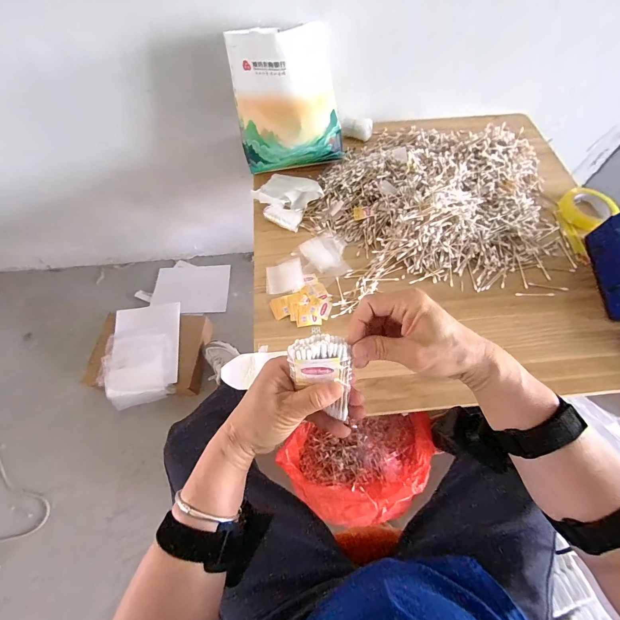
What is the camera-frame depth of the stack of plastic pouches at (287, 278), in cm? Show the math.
Opposite edges: (266, 276), (304, 276)
Physical span parallel to the image plane ≈ 8.3 cm
Span in pixels = 304 − 266 = 38 px
Focal length ≈ 310 px
Depth = focal length × physical span ÷ span in pixels = 310 × 8.3 ÷ 38 = 67.7 cm
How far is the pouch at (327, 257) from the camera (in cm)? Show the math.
Opposite edges: (298, 248), (344, 248)
Physical span parallel to the image plane ≈ 10.3 cm
Span in pixels = 344 − 298 = 46 px
Depth = focal length × physical span ÷ span in pixels = 310 × 10.3 ÷ 46 = 69.4 cm
